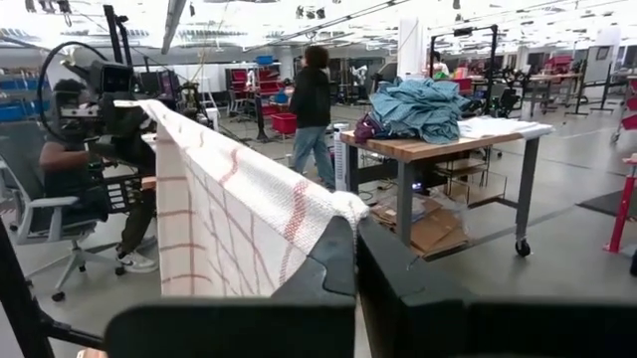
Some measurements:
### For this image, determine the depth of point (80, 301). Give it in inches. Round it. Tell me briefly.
The distance from the camera to point (80, 301) is 85 inches.

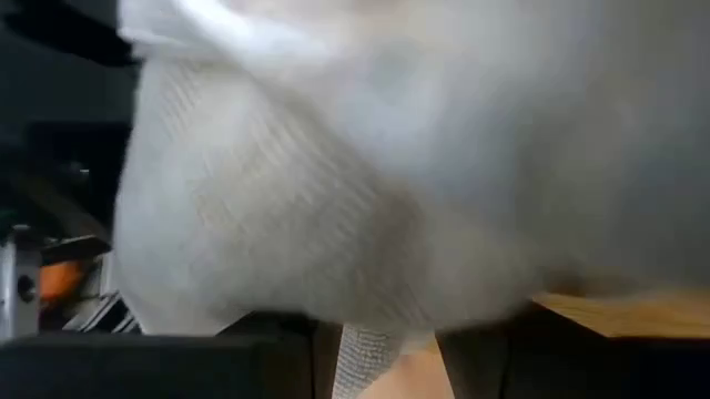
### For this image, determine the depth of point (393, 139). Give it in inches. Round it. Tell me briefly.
The distance from the camera to point (393, 139) is 3 inches.

